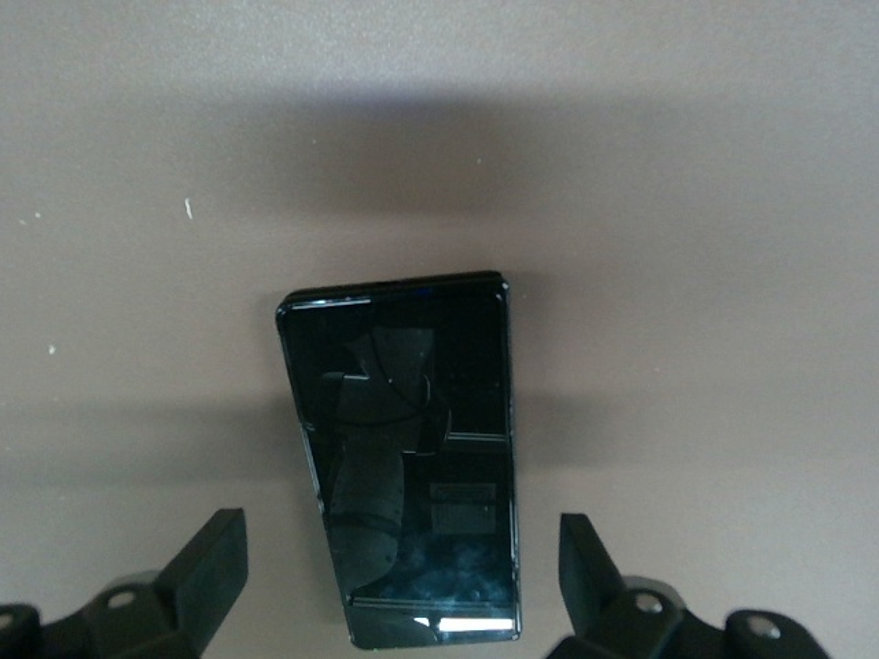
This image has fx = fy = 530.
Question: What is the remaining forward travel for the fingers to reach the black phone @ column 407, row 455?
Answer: 2.1 cm or so.

